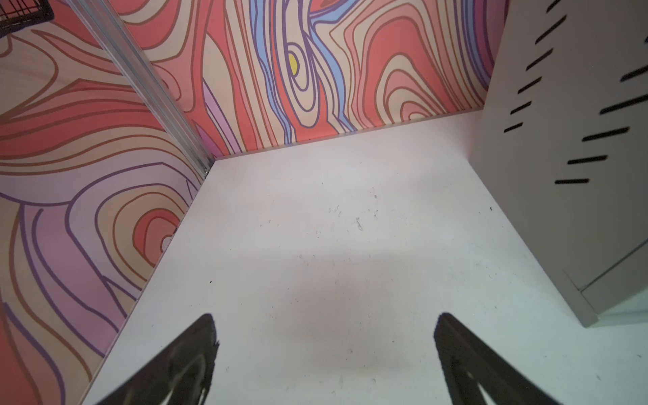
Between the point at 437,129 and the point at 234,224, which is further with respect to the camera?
the point at 437,129

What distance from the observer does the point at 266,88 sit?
17.19 inches

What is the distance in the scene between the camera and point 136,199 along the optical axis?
391 millimetres

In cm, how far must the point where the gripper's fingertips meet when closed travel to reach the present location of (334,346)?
15.2

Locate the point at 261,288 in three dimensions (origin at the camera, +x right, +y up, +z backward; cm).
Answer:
(-8.0, -10.3, -28.0)

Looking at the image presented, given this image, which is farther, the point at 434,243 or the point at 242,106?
the point at 242,106

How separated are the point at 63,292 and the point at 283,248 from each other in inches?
10.96

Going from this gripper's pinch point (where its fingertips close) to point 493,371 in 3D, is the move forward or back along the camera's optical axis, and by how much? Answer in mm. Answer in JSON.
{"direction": "back", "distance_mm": 32}

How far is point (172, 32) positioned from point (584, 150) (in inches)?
21.57

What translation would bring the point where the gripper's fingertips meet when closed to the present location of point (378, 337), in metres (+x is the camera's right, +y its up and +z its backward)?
(0.051, -0.073, -0.123)

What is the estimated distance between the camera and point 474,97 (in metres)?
0.430

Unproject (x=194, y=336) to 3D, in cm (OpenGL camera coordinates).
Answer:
(-5.0, -4.9, -8.6)

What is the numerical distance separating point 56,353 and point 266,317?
26.3 centimetres

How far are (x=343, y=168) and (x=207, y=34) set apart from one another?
313mm

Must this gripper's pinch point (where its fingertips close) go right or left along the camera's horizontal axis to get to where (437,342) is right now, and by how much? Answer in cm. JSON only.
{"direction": "right", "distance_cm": 4.6}

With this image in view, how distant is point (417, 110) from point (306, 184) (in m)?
0.266

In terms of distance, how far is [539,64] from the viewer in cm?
19.0

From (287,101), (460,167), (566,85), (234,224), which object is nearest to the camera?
(566,85)

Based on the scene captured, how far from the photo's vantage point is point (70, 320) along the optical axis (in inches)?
11.37

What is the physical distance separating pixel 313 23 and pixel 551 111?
0.340 metres

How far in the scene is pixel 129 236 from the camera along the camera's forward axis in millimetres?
371

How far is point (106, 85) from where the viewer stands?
0.366m

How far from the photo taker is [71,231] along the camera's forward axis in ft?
0.990

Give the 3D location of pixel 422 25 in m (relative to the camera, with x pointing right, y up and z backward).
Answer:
(0.155, 0.260, -0.364)

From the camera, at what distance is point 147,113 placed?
1.413 feet

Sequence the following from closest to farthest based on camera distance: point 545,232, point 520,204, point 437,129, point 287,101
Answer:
point 545,232 < point 520,204 < point 437,129 < point 287,101
